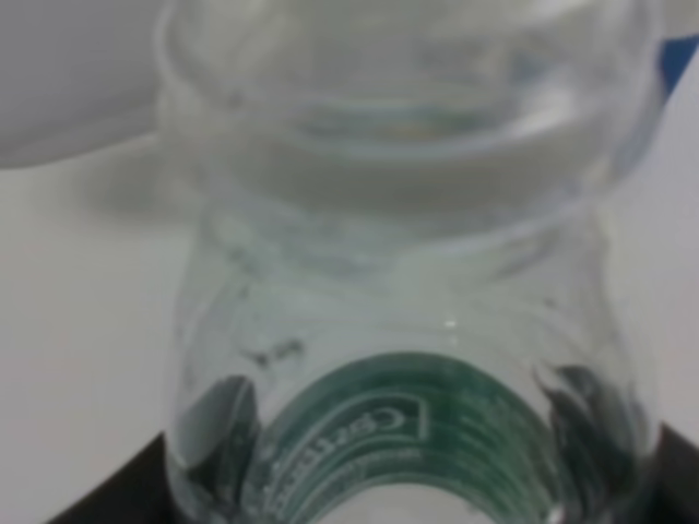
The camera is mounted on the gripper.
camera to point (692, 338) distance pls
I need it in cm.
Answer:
24.2
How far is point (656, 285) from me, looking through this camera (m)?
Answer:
0.264
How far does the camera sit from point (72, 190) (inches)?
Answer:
10.9
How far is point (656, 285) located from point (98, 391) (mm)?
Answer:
208
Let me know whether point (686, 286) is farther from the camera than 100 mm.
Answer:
Yes.
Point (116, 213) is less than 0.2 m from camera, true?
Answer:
No.
